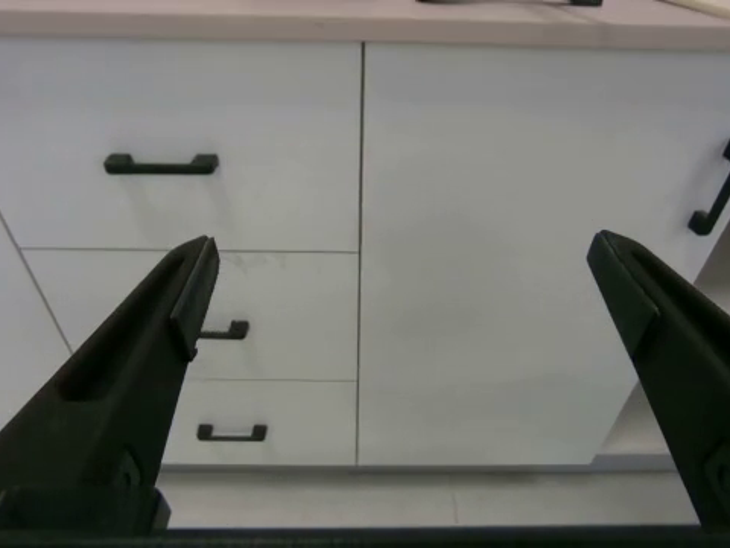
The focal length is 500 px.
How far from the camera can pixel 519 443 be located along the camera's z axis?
2.537ft

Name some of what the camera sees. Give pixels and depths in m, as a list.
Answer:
- drawers (175, 160): 0.488 m

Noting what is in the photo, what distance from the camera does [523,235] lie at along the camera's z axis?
0.537 metres

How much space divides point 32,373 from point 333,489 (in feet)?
1.655

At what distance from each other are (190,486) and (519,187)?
0.741 meters

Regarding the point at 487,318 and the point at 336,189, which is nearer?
the point at 336,189

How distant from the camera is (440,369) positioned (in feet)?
2.187

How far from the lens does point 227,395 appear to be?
27.61 inches

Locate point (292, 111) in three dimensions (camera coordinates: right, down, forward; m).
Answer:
(-0.066, -0.146, 0.456)

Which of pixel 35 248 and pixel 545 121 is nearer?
pixel 545 121

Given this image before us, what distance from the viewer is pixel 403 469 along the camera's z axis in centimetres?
89.9

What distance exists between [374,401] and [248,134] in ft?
1.346

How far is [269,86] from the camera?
442 mm

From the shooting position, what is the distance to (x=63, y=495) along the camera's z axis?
66mm

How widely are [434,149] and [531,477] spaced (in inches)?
27.11

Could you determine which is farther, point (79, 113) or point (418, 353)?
point (418, 353)

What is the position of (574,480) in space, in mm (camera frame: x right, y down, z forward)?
(382, 377, 897)

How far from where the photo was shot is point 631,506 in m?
0.869
